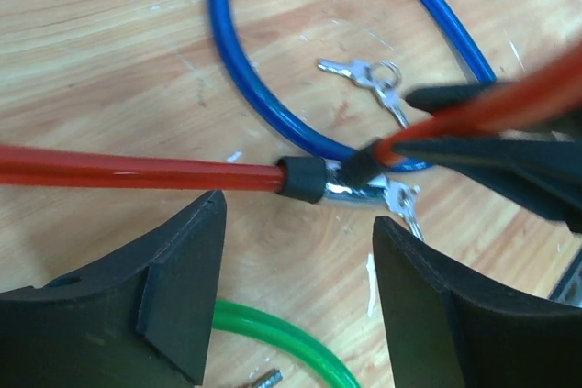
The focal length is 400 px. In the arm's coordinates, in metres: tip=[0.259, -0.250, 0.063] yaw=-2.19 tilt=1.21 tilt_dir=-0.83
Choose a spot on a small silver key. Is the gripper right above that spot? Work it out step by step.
Small silver key: at (403, 206)
Going straight down, the gripper lands at: (245, 235)
Gap right in the image ~ 0.104 m
Gap up in the image ~ 0.026 m
Image right, in the arm's axes = (cos(yaw), sin(yaw)) = (cos(-2.19), sin(-2.19)) = (-0.580, -0.814)
Image up, in the arm's axes = (-sin(yaw), cos(yaw)) = (0.814, -0.580)
Move = gap right * image right + gap up * image up = 0.104 * (-0.580, -0.814) + 0.026 * (0.814, -0.580) = (-0.039, -0.100) m
Goal = tip + move = (0.259, -0.250) + (-0.039, -0.100) = (0.220, -0.350) m
Distance to move = sqrt((-0.039)**2 + (-0.100)**2) = 0.107 m
Lined up (within 0.02 m)? 0.107 >= 0.02, so no
